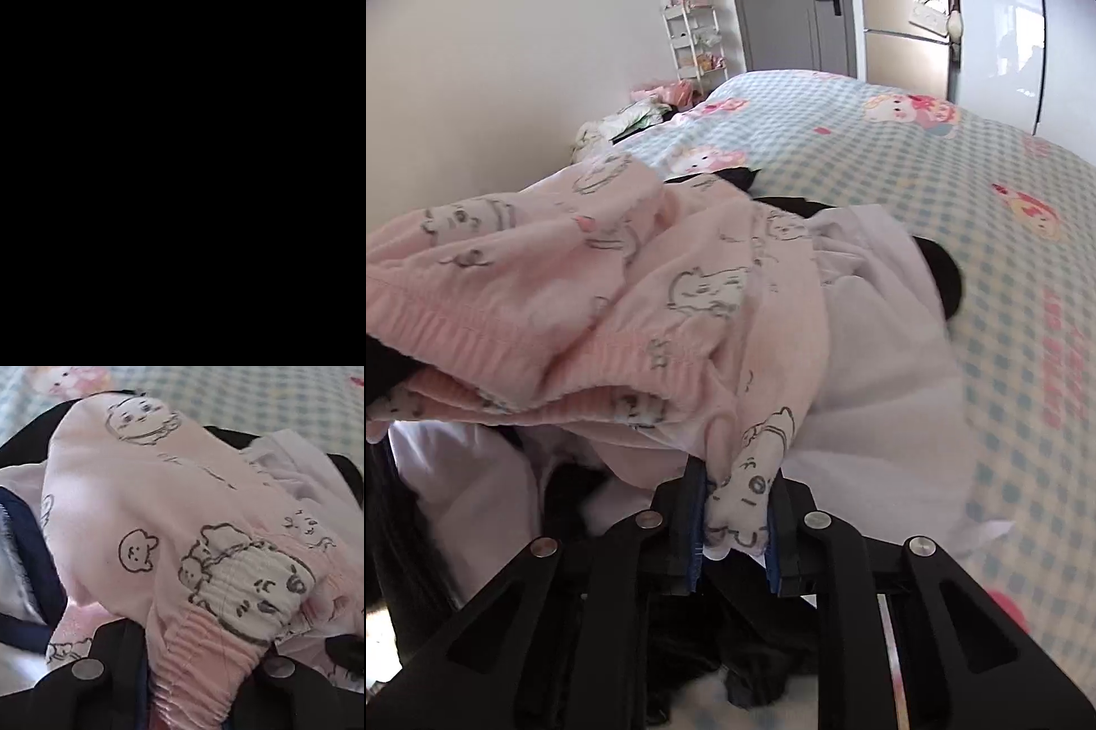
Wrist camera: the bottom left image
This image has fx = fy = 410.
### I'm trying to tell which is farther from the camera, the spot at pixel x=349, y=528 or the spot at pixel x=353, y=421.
The spot at pixel x=353, y=421

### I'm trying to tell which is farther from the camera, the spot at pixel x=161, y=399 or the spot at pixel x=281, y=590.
The spot at pixel x=161, y=399

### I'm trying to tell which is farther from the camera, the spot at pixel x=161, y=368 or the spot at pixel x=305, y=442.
The spot at pixel x=161, y=368

